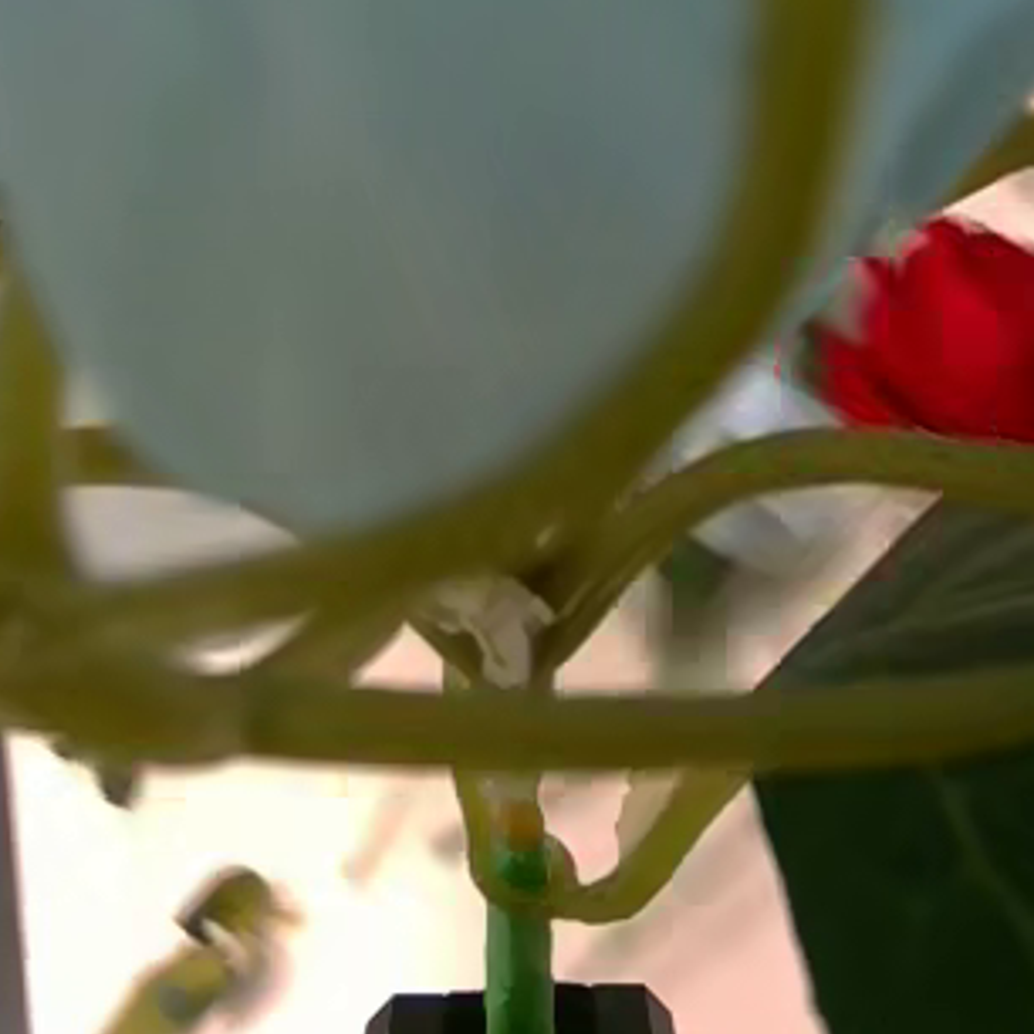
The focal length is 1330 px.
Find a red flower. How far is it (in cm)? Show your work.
Pixel: (964, 332)
Edges: (944, 435), (969, 223)
Size in the image = √((969 - 944)² + (435 - 223)²) = 213 px
Actual size ≈ 6.8 cm
Distance from the camera = focal length · actual size / size in the image = 1330 · 6.8 / 213 = 42.5 cm
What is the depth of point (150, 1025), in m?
0.552
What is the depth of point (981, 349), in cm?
39.7
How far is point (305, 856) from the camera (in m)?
0.562
